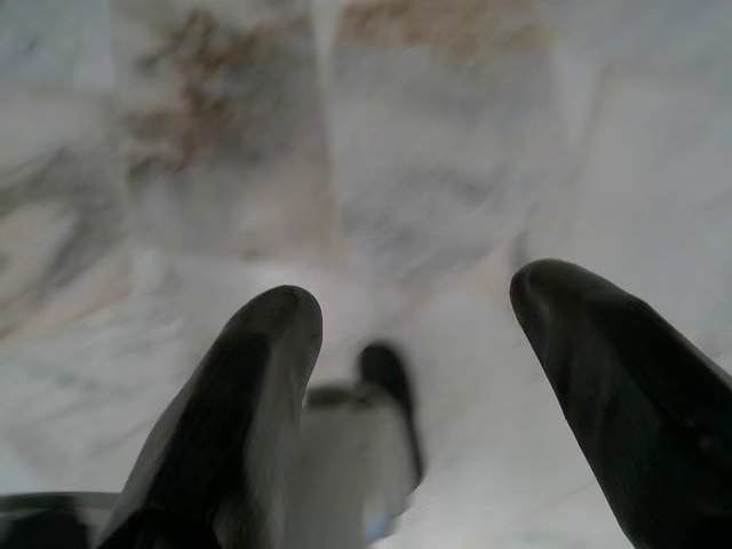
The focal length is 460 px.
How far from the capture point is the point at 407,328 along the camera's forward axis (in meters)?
0.62

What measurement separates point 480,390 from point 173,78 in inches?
25.77

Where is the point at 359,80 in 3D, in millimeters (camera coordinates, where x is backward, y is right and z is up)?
(-643, -10, 265)

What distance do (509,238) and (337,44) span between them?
0.36 meters

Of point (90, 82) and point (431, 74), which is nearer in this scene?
point (431, 74)

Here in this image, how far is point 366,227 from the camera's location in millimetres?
631

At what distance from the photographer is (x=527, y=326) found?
0.10m

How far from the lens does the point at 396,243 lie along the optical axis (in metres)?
0.63

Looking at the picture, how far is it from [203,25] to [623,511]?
810 millimetres

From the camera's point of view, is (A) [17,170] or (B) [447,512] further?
(A) [17,170]

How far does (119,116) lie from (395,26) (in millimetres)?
475

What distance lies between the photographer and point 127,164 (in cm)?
73.6

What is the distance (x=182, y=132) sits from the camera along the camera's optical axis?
698 mm

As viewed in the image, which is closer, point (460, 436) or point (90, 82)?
point (460, 436)

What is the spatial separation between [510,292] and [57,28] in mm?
1051

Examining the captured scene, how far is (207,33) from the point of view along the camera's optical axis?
70.0cm

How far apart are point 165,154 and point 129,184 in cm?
7.8

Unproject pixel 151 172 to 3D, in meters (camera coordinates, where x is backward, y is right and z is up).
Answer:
(-0.709, -0.330, 0.152)

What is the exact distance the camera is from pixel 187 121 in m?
0.70

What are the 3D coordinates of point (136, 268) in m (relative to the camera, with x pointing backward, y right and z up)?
(-0.682, -0.340, 0.004)

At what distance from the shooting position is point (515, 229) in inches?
23.91
